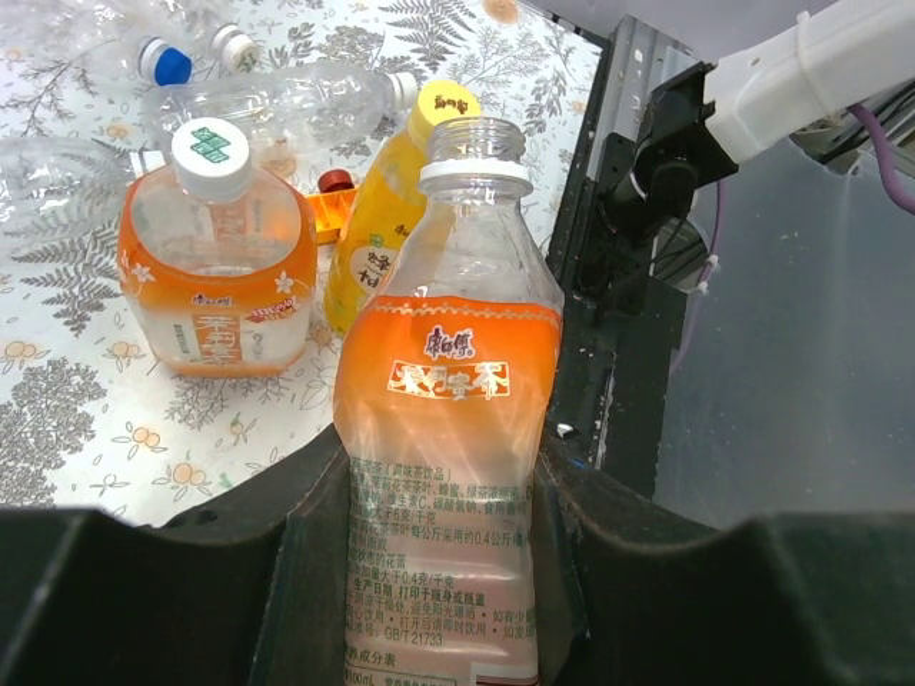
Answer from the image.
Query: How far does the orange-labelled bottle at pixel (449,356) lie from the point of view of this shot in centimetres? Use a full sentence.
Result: The orange-labelled bottle at pixel (449,356) lies at roughly 10.9 cm from the camera.
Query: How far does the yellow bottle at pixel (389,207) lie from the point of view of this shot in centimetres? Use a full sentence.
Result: The yellow bottle at pixel (389,207) lies at roughly 28.2 cm from the camera.
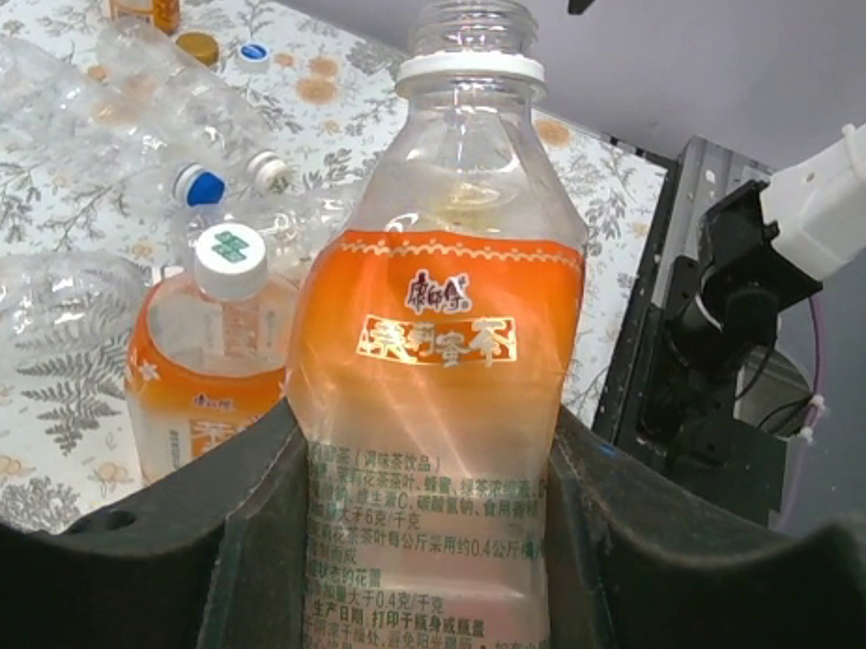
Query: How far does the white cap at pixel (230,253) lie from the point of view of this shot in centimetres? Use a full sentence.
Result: The white cap at pixel (230,253) lies at roughly 30.7 cm from the camera.
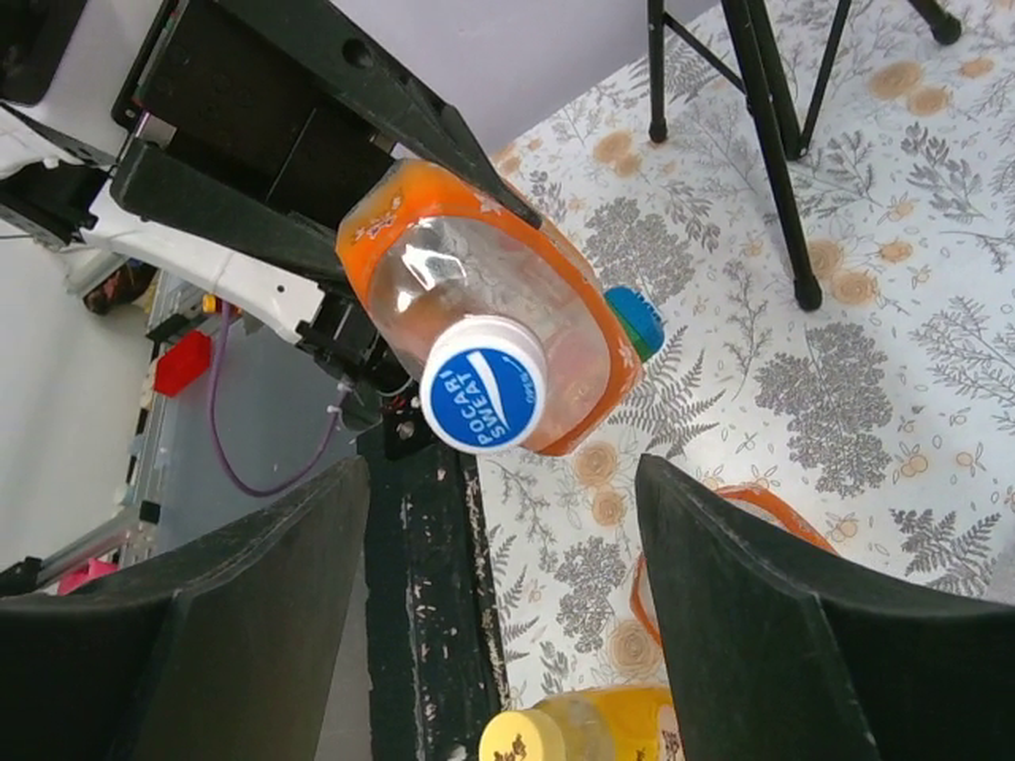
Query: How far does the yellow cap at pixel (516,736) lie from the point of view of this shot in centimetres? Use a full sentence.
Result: The yellow cap at pixel (516,736) lies at roughly 23.5 cm from the camera.
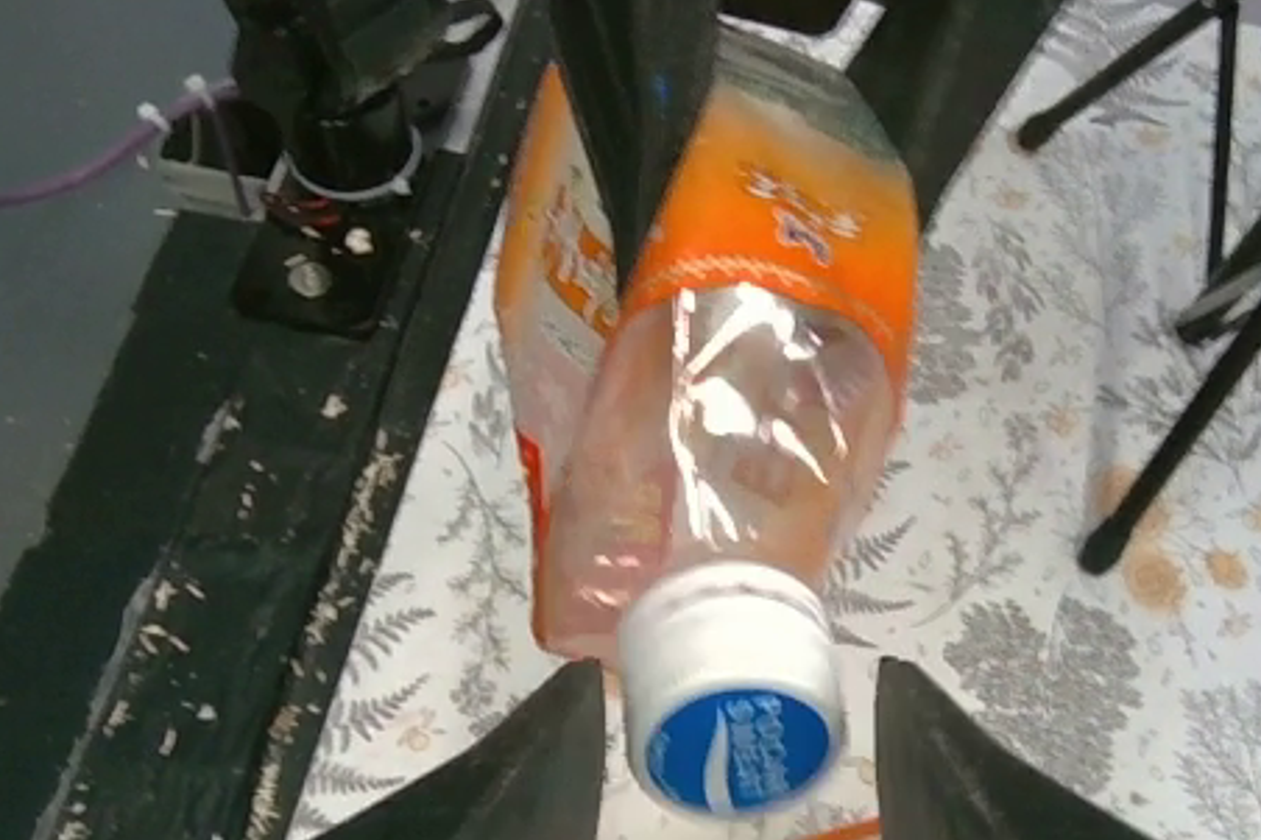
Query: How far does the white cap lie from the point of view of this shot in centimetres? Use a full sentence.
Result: The white cap lies at roughly 13.8 cm from the camera.
